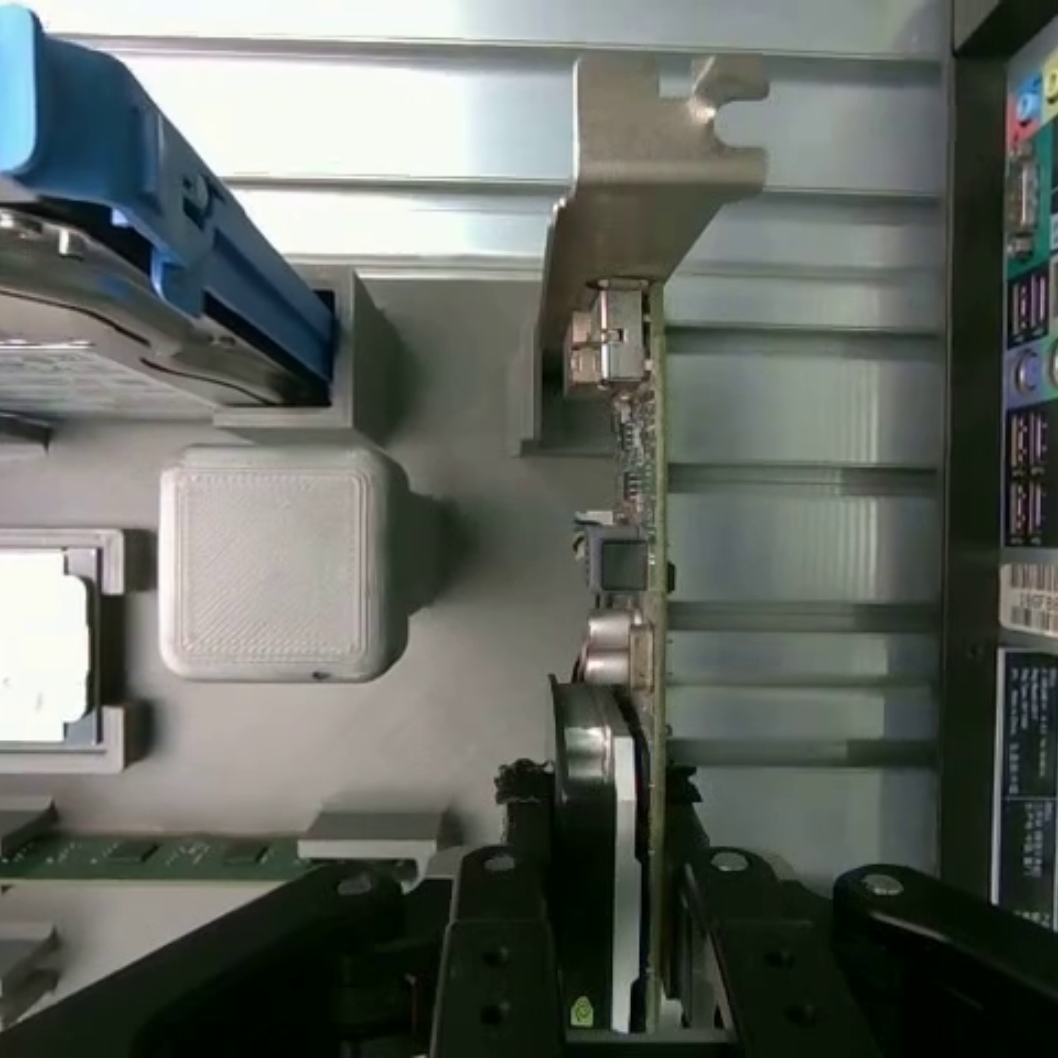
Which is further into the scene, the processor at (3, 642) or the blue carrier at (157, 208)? processor
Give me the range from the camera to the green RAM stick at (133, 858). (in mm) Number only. 223
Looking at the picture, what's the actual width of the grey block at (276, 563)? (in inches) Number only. 1.1
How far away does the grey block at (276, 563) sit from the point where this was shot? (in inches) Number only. 4.0
